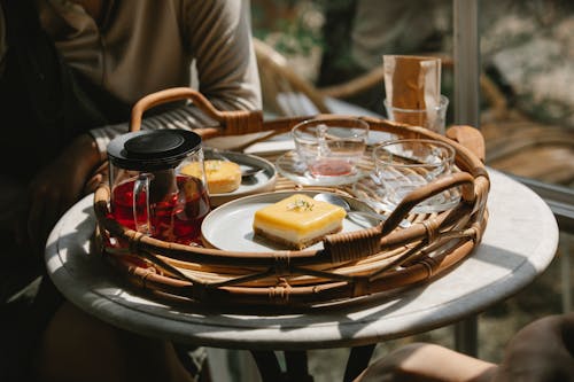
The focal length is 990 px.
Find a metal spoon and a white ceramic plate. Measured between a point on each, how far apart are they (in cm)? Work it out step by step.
Metal spoon: at (355, 212), depth ≈ 110.0 cm
White ceramic plate: at (242, 213), depth ≈ 111.7 cm
Gap across the image ≈ 12.6 cm
Depth gap = 111.7 − 110.0 = 1.7 cm
Total distance = √(gap across the image² + depth gap²) = √(12.6² + 1.7²) = 12.7 cm
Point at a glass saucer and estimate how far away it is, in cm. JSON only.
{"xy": [382, 202], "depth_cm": 113.4}
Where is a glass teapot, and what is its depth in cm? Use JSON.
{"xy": [158, 184], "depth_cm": 105.8}
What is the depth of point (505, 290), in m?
0.962
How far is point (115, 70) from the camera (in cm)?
149.7
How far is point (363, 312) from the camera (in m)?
0.946
